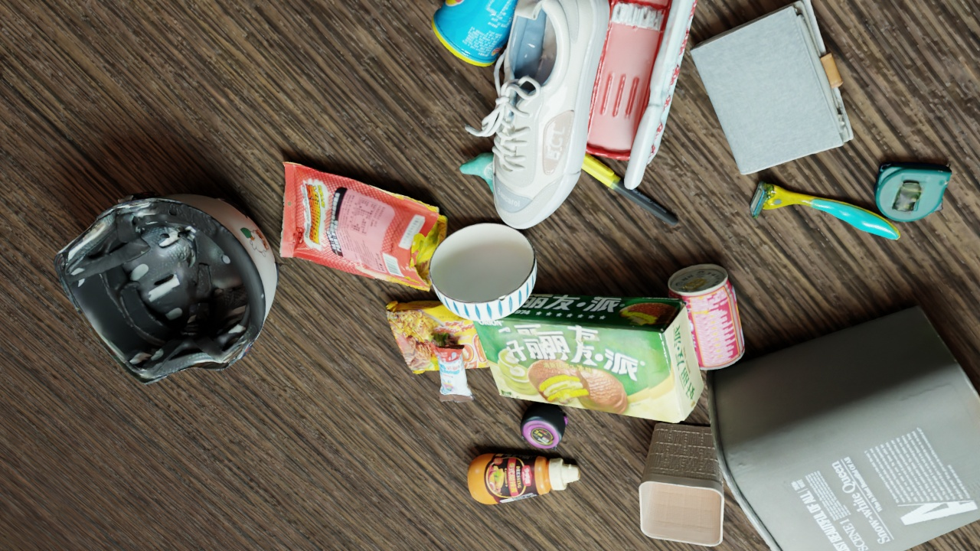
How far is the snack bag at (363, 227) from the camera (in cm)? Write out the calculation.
Edges: (283, 197), (446, 235)
Real span ≈ 19.6 cm
Span in pixels = √((446 − 283)² + (235 − 197)²) = 167 px
Focal length ≈ 700 px
Distance from the camera = focal length × real span ÷ span in pixels = 700 × 19.6 ÷ 167 = 82.2 cm
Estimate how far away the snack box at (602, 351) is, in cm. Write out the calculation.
Edges: (483, 351), (697, 358)
Real span ≈ 23.5 cm
Span in pixels = √((697 − 483)² + (358 − 351)²) = 214 px
Distance from the camera = focal length × real span ÷ span in pixels = 700 × 23.5 ÷ 214 = 76.9 cm
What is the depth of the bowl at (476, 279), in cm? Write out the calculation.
Edges: (429, 273), (537, 273)
Real span ≈ 11.9 cm
Span in pixels = 537 − 429 = 108 px
Distance from the camera = focal length × real span ÷ span in pixels = 700 × 11.9 ÷ 108 = 77.1 cm
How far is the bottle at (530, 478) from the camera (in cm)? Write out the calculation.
Edges: (466, 478), (579, 478)
Real span ≈ 15.1 cm
Span in pixels = 579 − 466 = 113 px
Distance from the camera = focal length × real span ÷ span in pixels = 700 × 15.1 ÷ 113 = 93.5 cm
